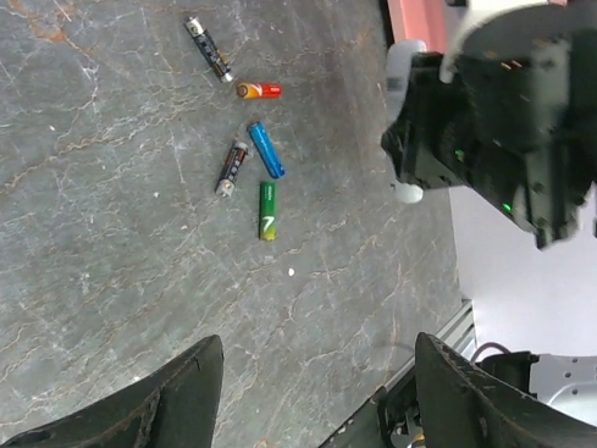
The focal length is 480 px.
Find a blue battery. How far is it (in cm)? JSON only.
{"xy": [259, 136], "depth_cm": 34.4}
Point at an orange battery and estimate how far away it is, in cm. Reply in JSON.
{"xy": [248, 90], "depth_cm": 33.3}
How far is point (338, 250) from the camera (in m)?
0.45
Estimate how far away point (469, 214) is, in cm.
78.4
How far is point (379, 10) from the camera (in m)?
0.56
